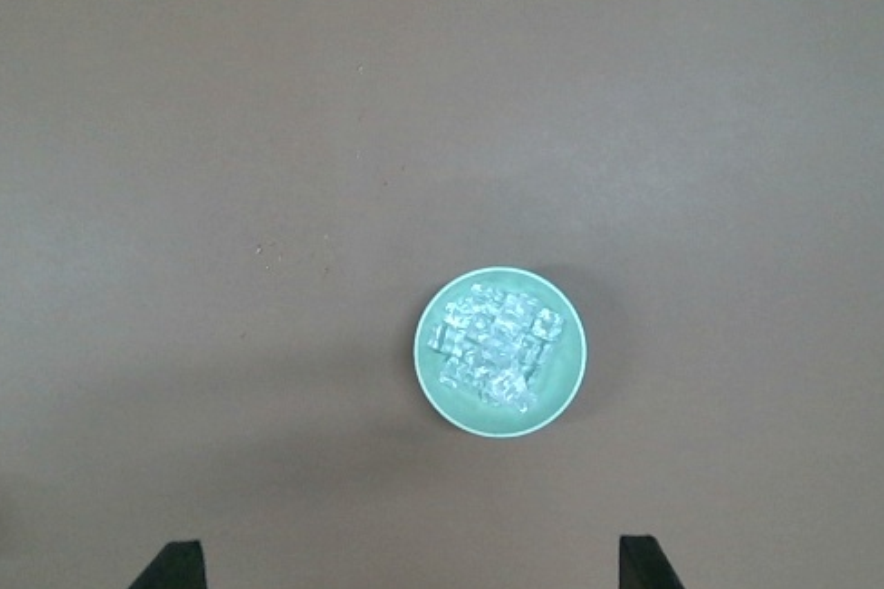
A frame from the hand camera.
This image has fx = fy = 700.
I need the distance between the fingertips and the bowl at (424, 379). 405mm
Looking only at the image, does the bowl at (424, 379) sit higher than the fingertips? yes
